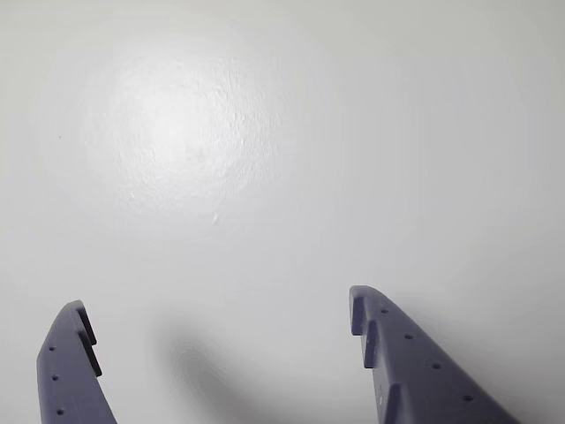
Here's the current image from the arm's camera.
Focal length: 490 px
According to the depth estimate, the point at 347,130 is 18.1 cm from the camera.
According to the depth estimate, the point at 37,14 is 18.4 cm from the camera.
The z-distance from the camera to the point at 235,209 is 17.7 cm.
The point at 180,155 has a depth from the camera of 17.9 cm.
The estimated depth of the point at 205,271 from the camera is 17.5 cm.
